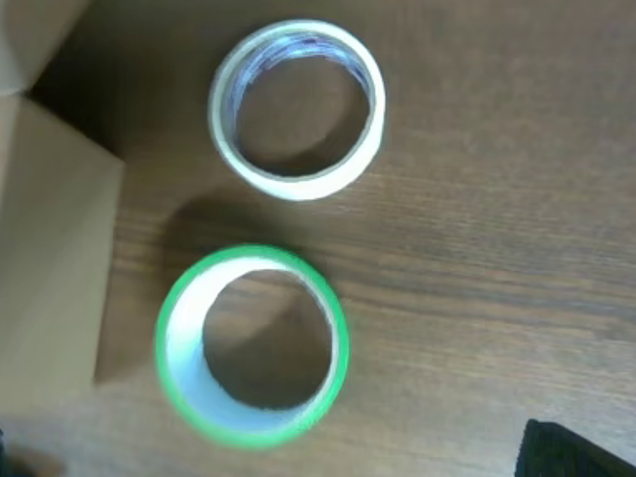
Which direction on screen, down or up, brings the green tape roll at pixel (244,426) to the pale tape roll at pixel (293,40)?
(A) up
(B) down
A
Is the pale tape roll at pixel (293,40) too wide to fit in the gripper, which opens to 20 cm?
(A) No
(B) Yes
A
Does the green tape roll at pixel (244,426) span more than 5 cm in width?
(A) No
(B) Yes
B
